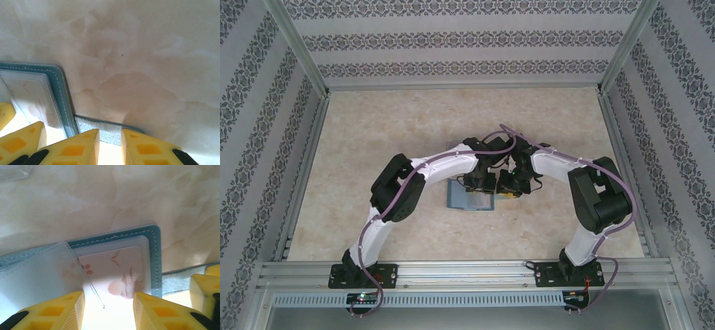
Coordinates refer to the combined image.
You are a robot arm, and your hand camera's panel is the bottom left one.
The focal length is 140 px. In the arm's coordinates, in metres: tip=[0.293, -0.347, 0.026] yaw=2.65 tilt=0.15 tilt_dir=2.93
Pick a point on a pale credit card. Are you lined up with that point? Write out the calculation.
Pale credit card: pixel (120, 271)
Spot straight below the gripper: (108, 292)
Error right in the image ≈ 0.009 m
Error up in the image ≈ 0.017 m
Image right, in the arm's axes = (cos(yaw), sin(yaw)) = (cos(2.65), sin(2.65)) = (-0.882, 0.472)
Image up, in the arm's axes = (-sin(yaw), cos(yaw)) = (-0.472, -0.882)
Move = error right · image right + error up · image up = 0.009 · (-0.882, 0.472) + 0.017 · (-0.472, -0.882) = (-0.016, -0.011) m
New position = tip + move = (0.293, -0.347) + (-0.016, -0.011) = (0.277, -0.358) m
Length of the move = √((-0.016)² + (-0.011)²) = 0.019 m
Lined up (within 0.02 m)? 0.019 < 0.02, so yes
